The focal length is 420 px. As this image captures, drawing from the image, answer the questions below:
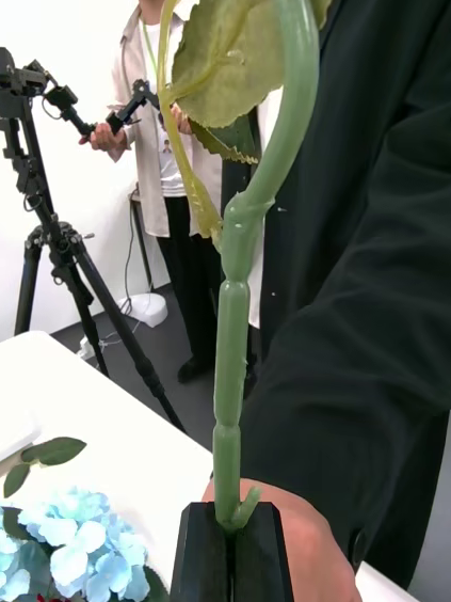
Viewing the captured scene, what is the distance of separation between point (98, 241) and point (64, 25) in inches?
44.12

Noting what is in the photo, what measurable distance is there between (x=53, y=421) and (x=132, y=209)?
6.867 ft

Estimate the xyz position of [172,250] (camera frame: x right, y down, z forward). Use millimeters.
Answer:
(-230, -218, 1813)

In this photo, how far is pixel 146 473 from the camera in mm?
630

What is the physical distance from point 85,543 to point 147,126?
4.892 ft

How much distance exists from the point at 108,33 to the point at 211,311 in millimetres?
1625

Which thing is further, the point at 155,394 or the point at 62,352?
the point at 155,394

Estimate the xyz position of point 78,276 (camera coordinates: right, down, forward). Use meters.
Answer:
(-0.414, -0.067, 1.177)

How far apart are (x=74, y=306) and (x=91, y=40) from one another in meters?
1.477

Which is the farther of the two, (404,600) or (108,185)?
(108,185)

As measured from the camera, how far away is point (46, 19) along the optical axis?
6.644 feet

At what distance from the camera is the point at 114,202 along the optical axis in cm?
256.3

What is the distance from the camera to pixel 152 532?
1.779 feet

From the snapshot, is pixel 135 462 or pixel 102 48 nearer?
pixel 135 462

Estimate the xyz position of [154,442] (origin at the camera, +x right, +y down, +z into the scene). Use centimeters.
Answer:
(-11.8, 23.4, 68.8)

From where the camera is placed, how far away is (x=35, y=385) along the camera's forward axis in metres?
0.866

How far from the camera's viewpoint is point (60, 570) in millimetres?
428

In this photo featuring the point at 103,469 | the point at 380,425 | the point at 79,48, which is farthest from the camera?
the point at 79,48

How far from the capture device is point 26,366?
938 mm

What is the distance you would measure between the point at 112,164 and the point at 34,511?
90.67 inches

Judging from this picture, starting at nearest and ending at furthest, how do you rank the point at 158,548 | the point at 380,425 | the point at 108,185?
the point at 380,425, the point at 158,548, the point at 108,185

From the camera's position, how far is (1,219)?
207.5cm

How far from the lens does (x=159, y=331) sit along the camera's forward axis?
2.507 metres
